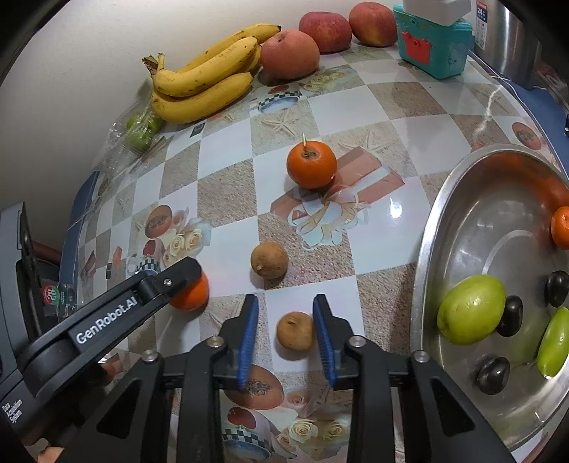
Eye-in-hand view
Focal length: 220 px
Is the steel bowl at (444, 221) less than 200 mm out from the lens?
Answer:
Yes.
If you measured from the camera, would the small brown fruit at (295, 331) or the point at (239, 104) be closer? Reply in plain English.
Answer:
Between the small brown fruit at (295, 331) and the point at (239, 104), the lens is nearest to the small brown fruit at (295, 331).
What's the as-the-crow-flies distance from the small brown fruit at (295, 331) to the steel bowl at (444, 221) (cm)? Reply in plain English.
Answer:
distance from the small brown fruit at (295, 331) to the steel bowl at (444, 221) is roughly 10.7 cm
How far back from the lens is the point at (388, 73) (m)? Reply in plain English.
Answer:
The point at (388, 73) appears at a camera distance of 0.167 m.
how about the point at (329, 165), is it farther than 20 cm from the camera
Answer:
No.
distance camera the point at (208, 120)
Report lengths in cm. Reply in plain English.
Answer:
The point at (208, 120) has a depth from the camera of 24.1 cm.
